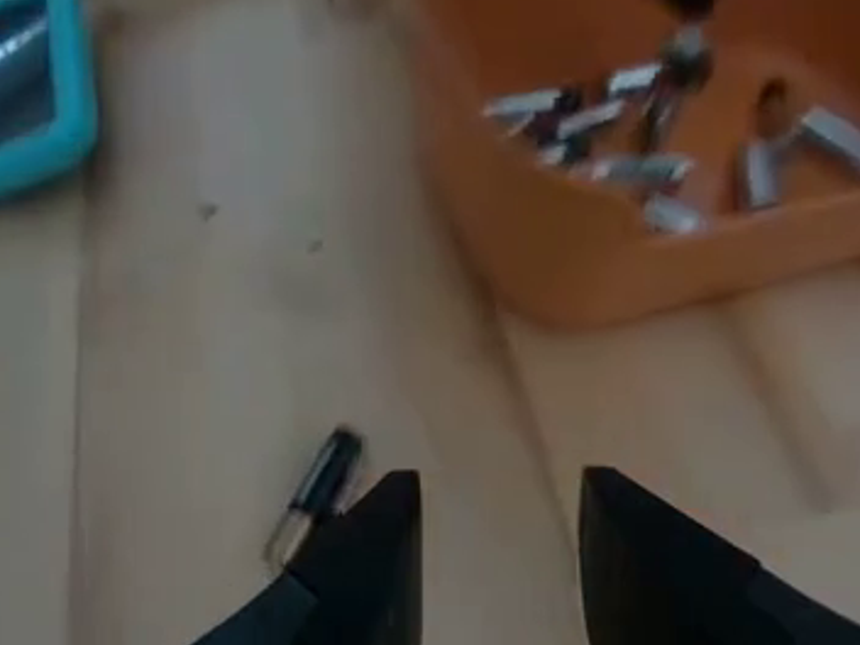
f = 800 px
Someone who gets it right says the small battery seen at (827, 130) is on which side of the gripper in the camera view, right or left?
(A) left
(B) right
B
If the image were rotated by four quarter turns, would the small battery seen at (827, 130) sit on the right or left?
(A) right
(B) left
A
